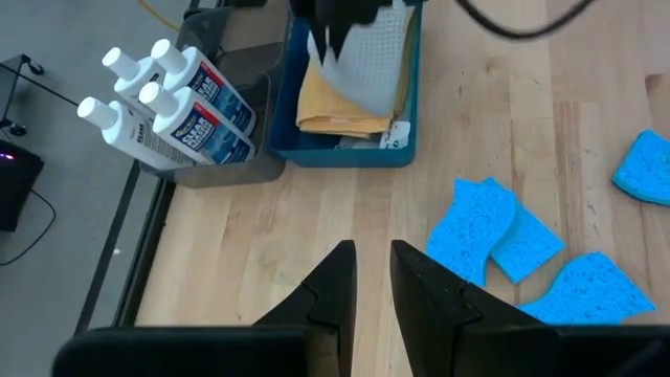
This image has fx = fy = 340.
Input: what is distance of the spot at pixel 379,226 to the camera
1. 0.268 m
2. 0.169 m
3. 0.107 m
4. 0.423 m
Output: 4.
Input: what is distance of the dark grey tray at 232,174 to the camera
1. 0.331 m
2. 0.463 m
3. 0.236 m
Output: 2.
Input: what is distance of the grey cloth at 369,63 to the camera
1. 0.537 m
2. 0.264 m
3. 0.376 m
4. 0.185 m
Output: 3.
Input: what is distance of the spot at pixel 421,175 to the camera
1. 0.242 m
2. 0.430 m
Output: 2.
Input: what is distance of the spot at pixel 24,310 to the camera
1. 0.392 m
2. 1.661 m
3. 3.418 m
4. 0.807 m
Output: 2.
